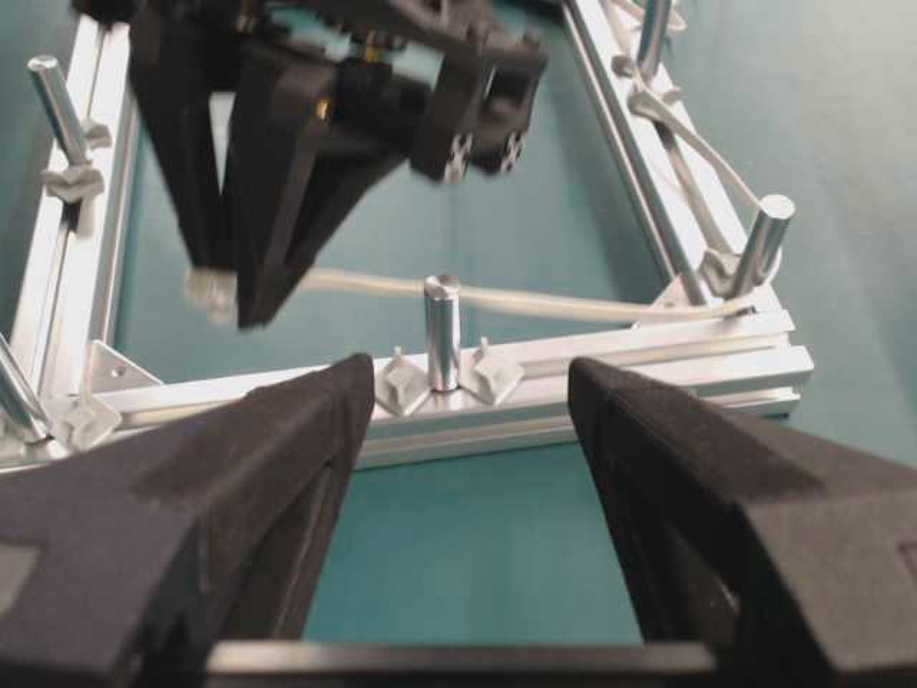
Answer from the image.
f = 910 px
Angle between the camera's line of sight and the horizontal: 51 degrees
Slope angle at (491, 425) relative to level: 90 degrees
